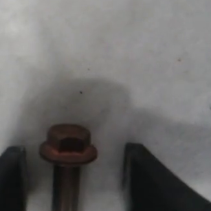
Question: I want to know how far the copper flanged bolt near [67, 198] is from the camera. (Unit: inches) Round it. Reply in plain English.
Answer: Relative to the camera, the copper flanged bolt near [67, 198] sits at a depth of 5 in.

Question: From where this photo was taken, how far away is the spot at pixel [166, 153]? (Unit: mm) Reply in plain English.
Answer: In this image, the depth of the spot at pixel [166, 153] is roughly 132 mm.

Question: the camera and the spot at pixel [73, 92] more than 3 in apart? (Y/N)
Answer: Y

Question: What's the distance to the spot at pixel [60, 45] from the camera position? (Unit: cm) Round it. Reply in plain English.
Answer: From the viewpoint of this photo, the spot at pixel [60, 45] is 12 cm away.

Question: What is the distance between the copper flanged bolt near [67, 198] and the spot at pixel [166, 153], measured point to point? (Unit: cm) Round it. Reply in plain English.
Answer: The straight-line distance between the copper flanged bolt near [67, 198] and the spot at pixel [166, 153] is 4 cm.

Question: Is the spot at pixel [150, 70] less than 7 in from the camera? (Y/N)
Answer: Y

